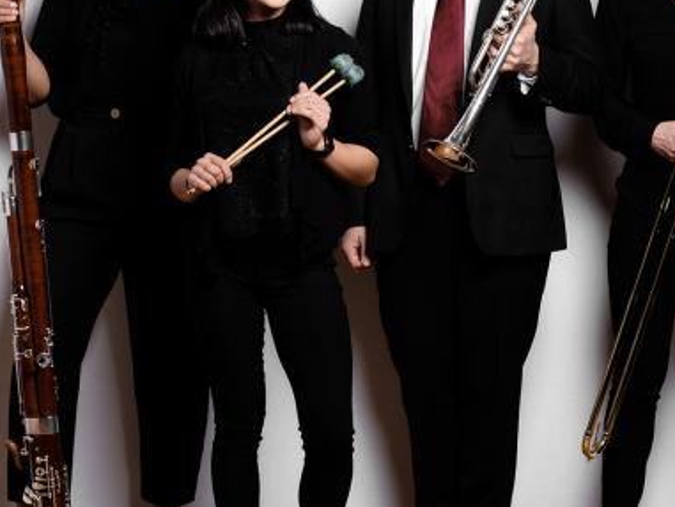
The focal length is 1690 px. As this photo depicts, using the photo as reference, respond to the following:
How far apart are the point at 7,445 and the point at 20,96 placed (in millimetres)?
742

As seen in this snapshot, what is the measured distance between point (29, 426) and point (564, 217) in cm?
125

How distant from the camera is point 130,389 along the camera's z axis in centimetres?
390

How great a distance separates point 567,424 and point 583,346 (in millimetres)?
185

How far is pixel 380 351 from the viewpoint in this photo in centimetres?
391

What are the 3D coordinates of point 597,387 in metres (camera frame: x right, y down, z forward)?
(0.60, 0.31, 3.91)

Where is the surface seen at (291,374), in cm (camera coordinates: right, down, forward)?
(-9, 24, 332)

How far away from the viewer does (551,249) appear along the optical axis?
3.50 meters

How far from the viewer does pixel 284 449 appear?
12.9 feet

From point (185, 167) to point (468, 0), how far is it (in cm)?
71

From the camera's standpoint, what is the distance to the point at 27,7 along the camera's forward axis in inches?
149

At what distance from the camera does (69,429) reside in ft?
11.9

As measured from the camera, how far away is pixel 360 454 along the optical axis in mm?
3915

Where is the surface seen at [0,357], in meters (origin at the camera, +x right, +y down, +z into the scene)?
(-0.78, 0.24, 3.90)

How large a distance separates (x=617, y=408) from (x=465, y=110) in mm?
746

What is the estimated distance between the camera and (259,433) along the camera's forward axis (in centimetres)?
331

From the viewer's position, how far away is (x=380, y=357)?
3906 mm
